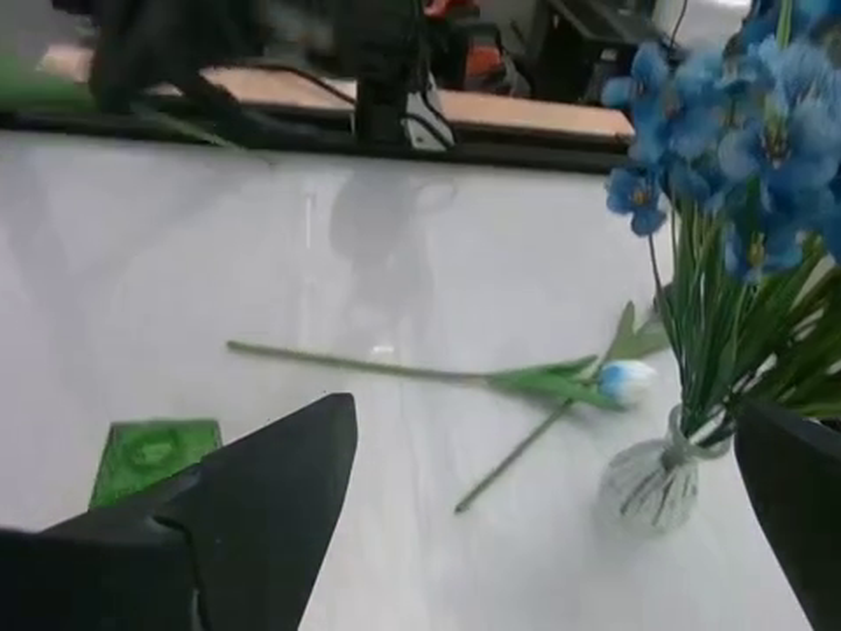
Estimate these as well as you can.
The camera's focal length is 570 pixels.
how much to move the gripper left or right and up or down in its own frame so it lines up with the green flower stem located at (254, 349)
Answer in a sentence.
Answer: The sideways and vertical offset from the gripper's axis to the green flower stem located at (254, 349) is 19.4 cm left and 11.7 cm down.
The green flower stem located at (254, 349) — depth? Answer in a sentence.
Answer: From the lens, the green flower stem located at (254, 349) is about 42.6 cm away.
